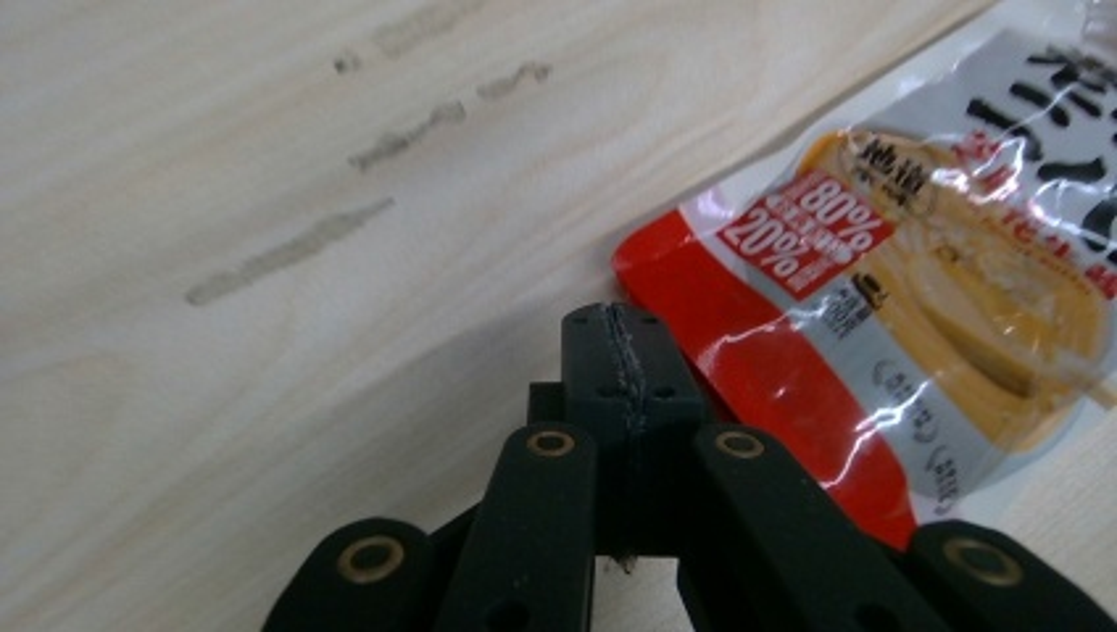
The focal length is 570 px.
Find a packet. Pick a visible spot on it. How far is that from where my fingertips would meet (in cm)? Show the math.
Where the fingertips would meet: pixel (607, 354), depth ≈ 11.4 cm
Packet: pixel (881, 296), depth ≈ 12.6 cm
Ahead = object depth - fingertip depth = 12.6 - 11.4 = 1.2 cm
Right of the fingertips ≈ 6.2 cm
Down from the fingertips ≈ -1.2 cm
Total distance = √(ahead² + right² + down²) = √(1.2² + 6.2² + (-1.2)²) = 6.4 cm
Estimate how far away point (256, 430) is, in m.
0.117
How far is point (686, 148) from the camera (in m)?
0.135
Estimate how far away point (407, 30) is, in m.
0.136
